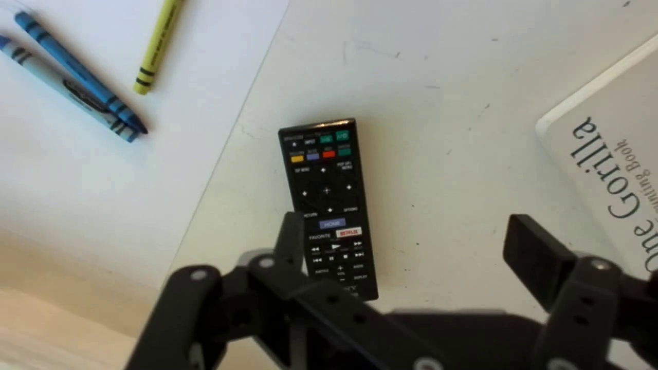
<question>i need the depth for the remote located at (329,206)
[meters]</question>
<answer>0.232 meters.</answer>
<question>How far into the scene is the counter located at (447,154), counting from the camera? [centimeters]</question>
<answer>23.9 centimeters.</answer>
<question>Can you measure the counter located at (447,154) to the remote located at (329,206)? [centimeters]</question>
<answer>8.1 centimeters.</answer>
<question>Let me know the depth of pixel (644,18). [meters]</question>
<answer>0.207 meters.</answer>
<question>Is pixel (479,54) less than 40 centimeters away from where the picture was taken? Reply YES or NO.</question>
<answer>YES.</answer>
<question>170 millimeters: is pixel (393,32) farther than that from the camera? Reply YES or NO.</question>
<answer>YES.</answer>
